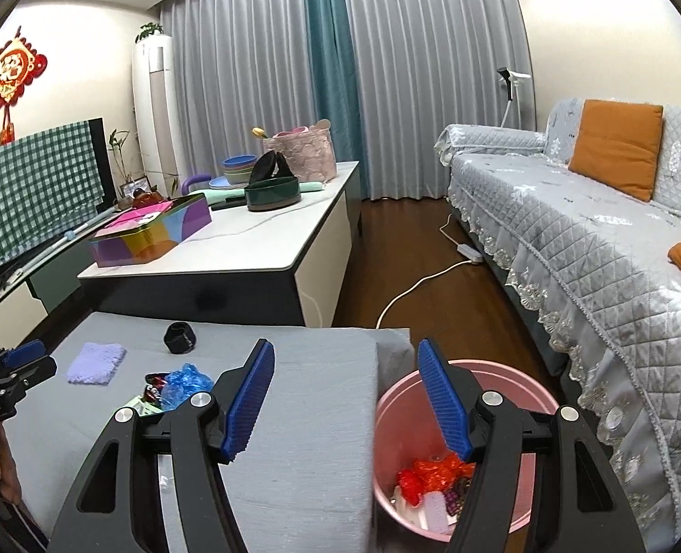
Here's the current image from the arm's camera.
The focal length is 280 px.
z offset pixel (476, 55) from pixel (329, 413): 1.18 meters.
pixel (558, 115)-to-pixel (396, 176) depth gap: 0.96 meters.
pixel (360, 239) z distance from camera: 1.51 meters.
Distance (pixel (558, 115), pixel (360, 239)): 1.46 meters.
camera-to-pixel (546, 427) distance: 0.06 meters.
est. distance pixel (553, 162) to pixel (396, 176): 1.19 meters.
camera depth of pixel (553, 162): 1.14 meters.
